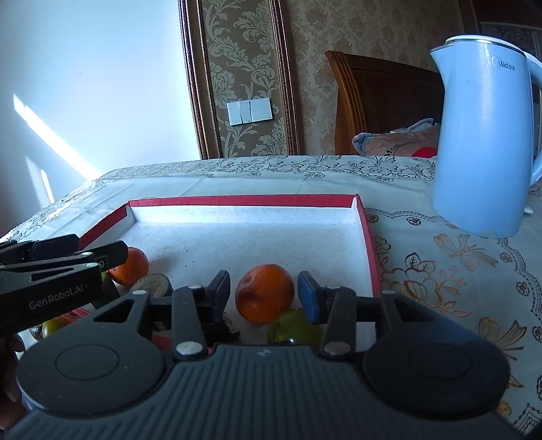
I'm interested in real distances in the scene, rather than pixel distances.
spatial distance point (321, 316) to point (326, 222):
0.188 m
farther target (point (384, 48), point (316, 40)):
point (384, 48)
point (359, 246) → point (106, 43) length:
1.055 m
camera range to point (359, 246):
0.229 m
